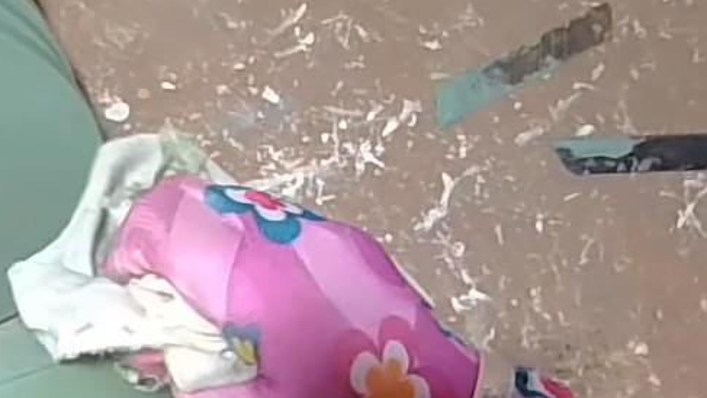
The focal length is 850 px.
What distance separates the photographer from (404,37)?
39.8 centimetres

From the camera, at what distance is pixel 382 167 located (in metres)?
0.386

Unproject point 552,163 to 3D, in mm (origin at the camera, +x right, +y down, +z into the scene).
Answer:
(92, -16, 395)

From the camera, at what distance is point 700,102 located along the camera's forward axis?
0.409m

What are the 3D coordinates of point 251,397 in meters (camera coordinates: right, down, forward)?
(-0.027, 0.052, 0.223)

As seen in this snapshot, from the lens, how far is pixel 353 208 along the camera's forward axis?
38.1 centimetres

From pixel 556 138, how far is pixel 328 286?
20.7cm

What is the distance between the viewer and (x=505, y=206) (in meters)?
0.389

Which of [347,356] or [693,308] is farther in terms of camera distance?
[693,308]

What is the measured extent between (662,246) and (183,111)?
0.227 metres

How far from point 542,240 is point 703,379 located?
0.093m

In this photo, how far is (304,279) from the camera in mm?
222

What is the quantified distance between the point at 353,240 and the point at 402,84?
0.160m

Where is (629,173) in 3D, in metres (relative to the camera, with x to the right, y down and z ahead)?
(0.128, -0.012, 0.398)

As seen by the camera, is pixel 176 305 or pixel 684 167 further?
pixel 684 167

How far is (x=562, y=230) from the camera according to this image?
390 mm

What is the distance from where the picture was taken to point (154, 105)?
379 mm

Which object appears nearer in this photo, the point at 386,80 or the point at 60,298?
the point at 60,298

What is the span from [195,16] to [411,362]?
219 mm

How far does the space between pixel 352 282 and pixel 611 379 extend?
0.195m

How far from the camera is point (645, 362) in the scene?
38.3cm
